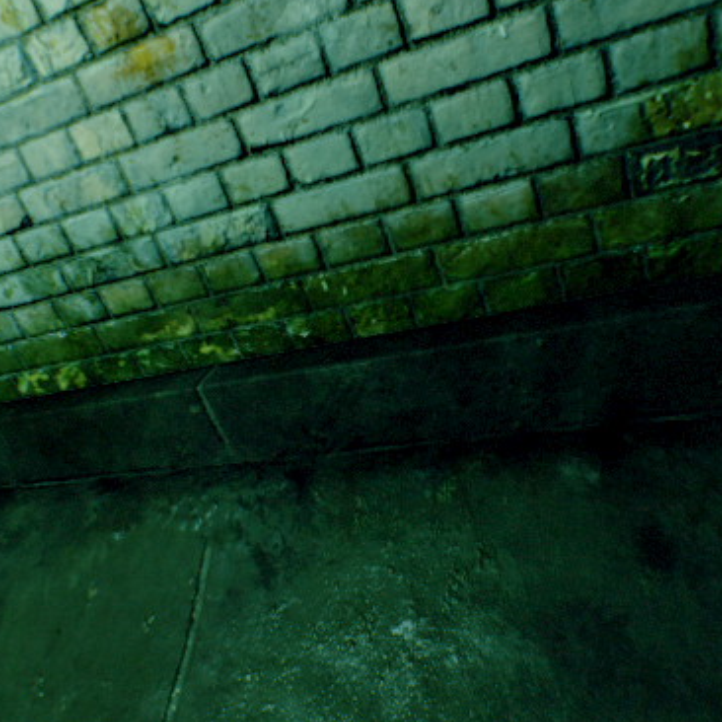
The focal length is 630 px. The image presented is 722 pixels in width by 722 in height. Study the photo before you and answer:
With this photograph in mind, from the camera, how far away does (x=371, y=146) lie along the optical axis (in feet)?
3.96

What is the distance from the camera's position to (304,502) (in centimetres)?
143

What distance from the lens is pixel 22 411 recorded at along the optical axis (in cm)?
180

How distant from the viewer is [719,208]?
1.10 meters

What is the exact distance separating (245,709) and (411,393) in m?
0.69

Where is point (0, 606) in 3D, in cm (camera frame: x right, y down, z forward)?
(-93, 63, 168)

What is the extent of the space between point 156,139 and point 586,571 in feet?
3.93

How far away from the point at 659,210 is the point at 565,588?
0.70 m

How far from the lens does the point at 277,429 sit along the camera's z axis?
5.01ft

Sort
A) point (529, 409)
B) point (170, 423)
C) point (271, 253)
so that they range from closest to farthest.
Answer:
point (529, 409)
point (271, 253)
point (170, 423)

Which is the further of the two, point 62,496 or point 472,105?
point 62,496

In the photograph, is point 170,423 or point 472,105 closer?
point 472,105

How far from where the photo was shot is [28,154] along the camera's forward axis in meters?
1.43

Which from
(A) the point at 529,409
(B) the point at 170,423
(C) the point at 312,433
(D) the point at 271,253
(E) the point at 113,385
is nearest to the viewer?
(A) the point at 529,409

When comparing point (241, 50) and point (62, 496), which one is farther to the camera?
point (62, 496)

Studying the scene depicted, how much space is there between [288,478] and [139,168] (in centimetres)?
78

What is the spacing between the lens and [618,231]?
3.84ft

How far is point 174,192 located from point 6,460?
105 centimetres

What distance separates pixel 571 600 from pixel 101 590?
1092 mm

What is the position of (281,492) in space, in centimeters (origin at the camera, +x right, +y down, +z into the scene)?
(-18, 30, 147)

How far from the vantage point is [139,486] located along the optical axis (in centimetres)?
170

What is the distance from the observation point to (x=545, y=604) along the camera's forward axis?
113cm

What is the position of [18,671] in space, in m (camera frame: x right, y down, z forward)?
(-0.81, 0.73, 1.54)
